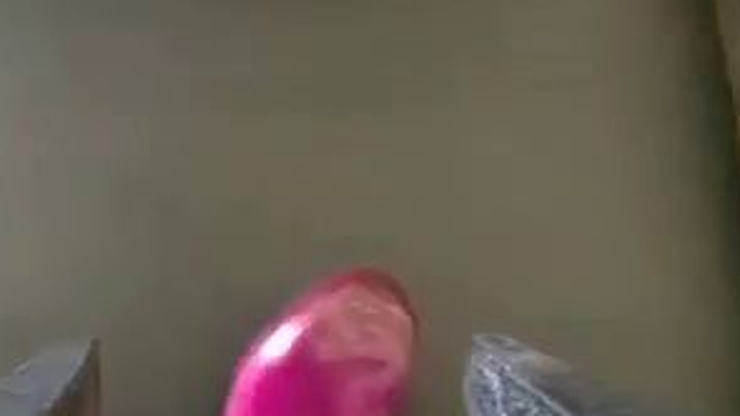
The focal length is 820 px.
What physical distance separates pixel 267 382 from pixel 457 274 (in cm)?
4.3

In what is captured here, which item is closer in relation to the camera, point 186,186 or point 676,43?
point 186,186

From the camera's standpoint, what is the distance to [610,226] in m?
0.159

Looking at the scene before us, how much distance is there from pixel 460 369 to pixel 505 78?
56mm

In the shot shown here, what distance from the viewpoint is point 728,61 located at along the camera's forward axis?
17.9 cm

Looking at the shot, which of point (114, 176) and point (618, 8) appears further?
point (618, 8)

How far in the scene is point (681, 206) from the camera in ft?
0.536

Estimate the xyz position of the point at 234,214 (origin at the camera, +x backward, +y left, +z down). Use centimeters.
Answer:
(-14.5, 2.5, 0.1)

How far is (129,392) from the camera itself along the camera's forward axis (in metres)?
0.135

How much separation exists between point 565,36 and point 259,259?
2.96 inches

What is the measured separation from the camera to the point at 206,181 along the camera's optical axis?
146mm

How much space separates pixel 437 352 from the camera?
0.491ft

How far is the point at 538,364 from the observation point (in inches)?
3.84

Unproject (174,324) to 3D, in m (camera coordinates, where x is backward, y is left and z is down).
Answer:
(-0.137, 0.034, 0.020)

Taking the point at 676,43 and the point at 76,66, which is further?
the point at 676,43

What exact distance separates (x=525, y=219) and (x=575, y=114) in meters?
0.024

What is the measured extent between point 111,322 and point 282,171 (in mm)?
41

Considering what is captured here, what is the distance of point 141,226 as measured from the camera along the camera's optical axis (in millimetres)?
141

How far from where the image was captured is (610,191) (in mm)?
161

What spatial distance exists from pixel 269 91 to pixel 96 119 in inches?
1.28

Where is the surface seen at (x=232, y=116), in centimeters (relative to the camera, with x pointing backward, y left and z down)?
(-15.0, 2.6, -1.7)
